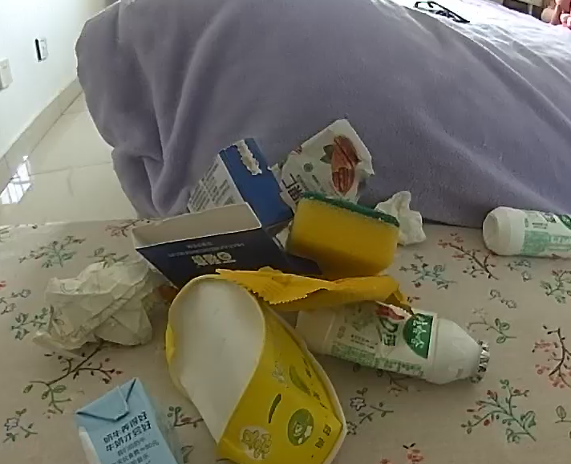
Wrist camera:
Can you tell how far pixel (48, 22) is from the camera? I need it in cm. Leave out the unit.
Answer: 168.1
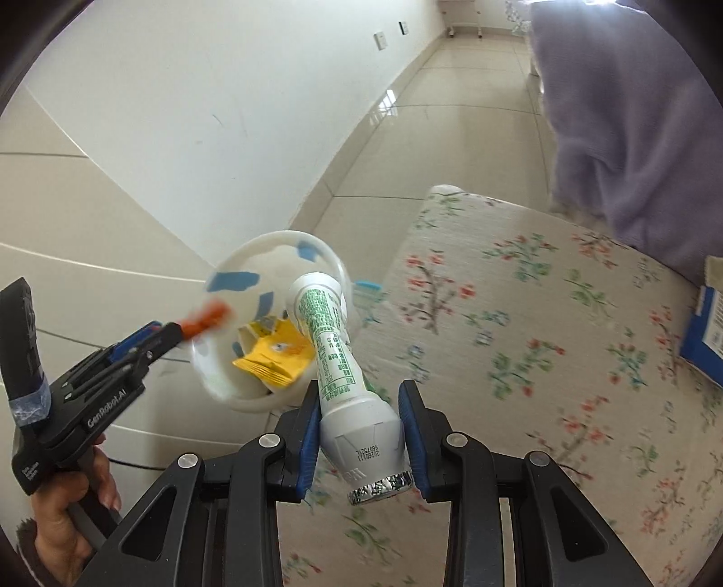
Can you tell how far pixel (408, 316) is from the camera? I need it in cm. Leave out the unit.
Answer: 18.5
